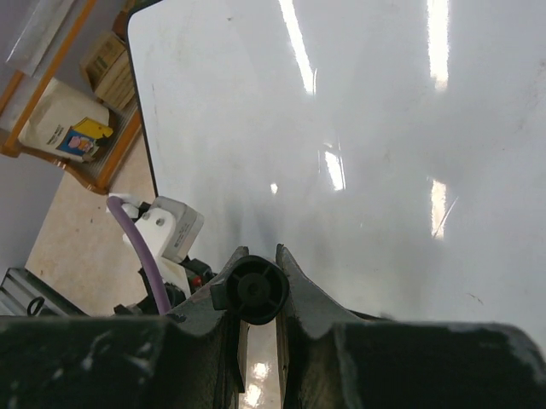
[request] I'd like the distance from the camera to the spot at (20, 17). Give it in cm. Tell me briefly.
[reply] Around 54 cm.
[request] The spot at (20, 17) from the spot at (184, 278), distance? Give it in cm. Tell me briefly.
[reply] roughly 57 cm
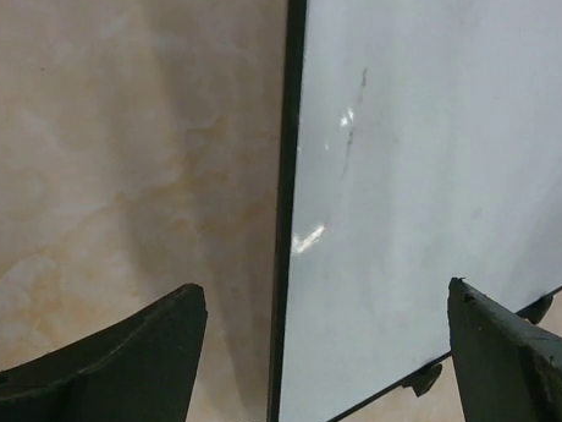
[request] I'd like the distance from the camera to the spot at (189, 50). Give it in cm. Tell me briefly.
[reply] Around 30 cm.
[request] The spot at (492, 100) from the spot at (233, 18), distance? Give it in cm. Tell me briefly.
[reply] roughly 18 cm
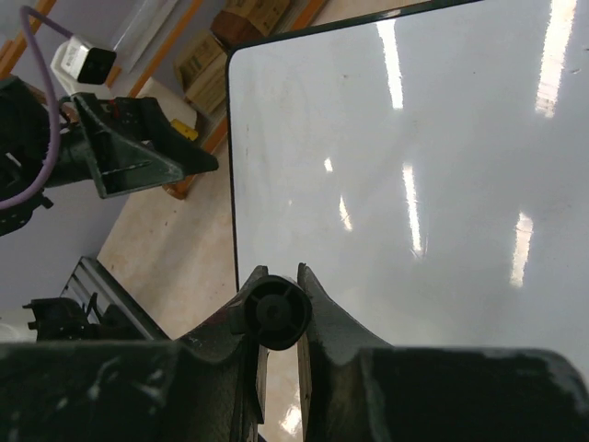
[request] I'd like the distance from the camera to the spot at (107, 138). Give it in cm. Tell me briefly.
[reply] Around 35 cm.
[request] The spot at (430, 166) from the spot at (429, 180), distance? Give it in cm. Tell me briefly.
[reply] roughly 1 cm
